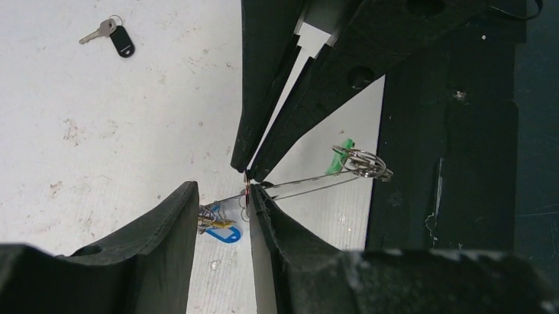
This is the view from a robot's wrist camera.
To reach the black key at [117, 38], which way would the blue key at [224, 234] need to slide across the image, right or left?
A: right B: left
B
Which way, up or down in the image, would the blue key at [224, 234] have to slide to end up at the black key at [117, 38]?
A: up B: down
A
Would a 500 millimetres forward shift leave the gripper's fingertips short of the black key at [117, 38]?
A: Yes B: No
B
